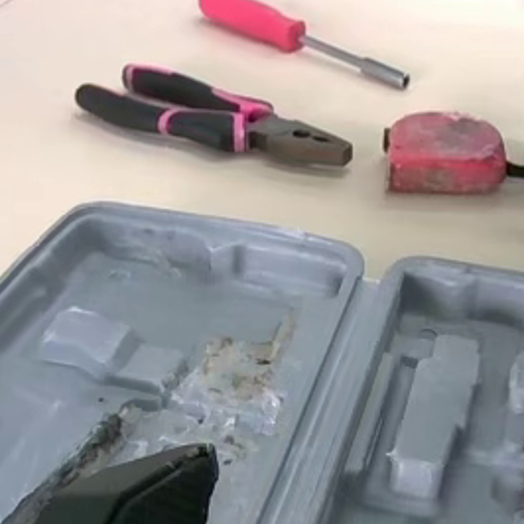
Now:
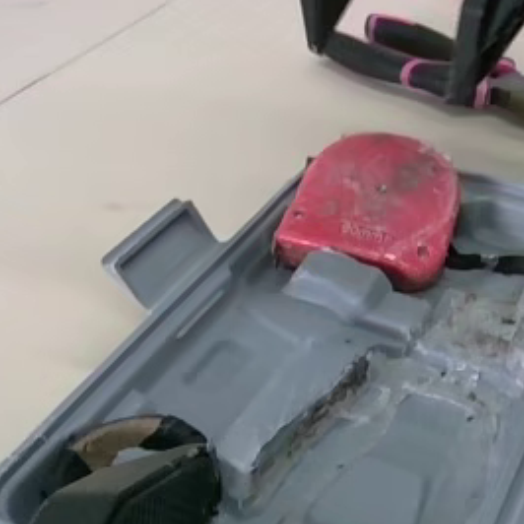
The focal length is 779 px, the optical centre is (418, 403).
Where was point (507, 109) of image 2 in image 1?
[265, 151]
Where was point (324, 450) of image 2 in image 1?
hidden
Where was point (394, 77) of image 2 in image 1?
[152, 127]
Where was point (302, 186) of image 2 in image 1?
[44, 247]
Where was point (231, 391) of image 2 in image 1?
out of view
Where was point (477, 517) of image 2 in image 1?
out of view
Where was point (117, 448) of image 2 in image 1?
out of view
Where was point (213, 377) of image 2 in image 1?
out of view
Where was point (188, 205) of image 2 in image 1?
out of view
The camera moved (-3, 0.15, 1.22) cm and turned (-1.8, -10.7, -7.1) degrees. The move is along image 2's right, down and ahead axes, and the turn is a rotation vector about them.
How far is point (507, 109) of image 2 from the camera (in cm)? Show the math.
Match in image 1: (265, 151)
Lens distortion: small
Without the rotation = (265, 151) rotated by (1.8, 10.7, 7.1) degrees = (445, 120)
Shift in x = 445 - 507 = -62 px
Pixels from centre = 445 - 418 = 27 px
Depth = (focal length · move right - pixels from centre · move ahead) / shift = (779 · (-3) - 27 · 1.22) / (-62) = (-2337 - 32.94) / (-62) = -2369.94 / (-62) = 38.2 cm
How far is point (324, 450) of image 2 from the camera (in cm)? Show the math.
Match in image 1: hidden, so can't triangulate
Depth ≈ 21.8 cm
